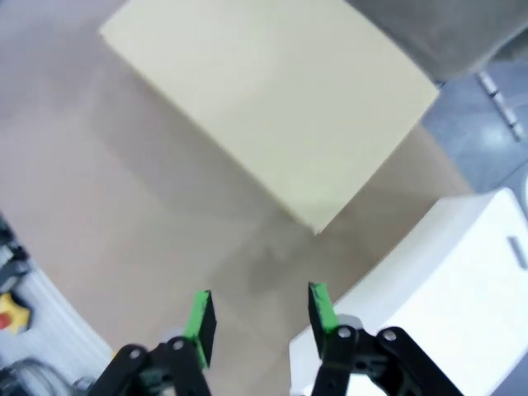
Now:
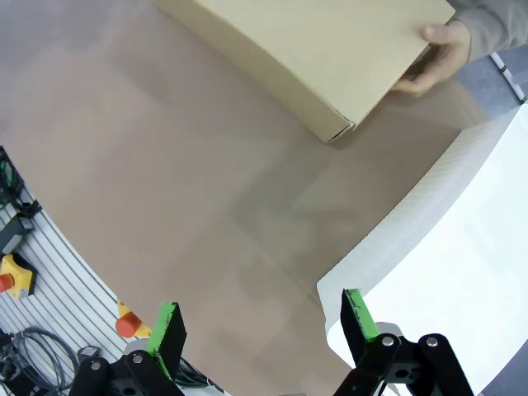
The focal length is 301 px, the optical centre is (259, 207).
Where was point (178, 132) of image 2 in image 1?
[163, 200]
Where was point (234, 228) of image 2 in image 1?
[215, 293]
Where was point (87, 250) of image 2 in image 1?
[80, 296]
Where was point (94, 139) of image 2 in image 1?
[84, 194]
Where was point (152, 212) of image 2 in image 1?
[139, 271]
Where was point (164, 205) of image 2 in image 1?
[151, 266]
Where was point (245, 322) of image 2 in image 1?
[224, 372]
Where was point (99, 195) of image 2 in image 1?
[90, 248]
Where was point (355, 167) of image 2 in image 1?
[328, 245]
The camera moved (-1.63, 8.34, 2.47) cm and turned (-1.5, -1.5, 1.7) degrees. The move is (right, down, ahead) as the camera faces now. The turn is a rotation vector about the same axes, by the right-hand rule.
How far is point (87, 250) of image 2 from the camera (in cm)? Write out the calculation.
Match in image 1: (80, 296)
Lens distortion: too large to triangulate
Estimated depth ≈ 43.7 cm
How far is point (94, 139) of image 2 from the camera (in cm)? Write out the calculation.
Match in image 1: (84, 194)
Lens distortion: too large to triangulate
Estimated depth ≈ 41.9 cm
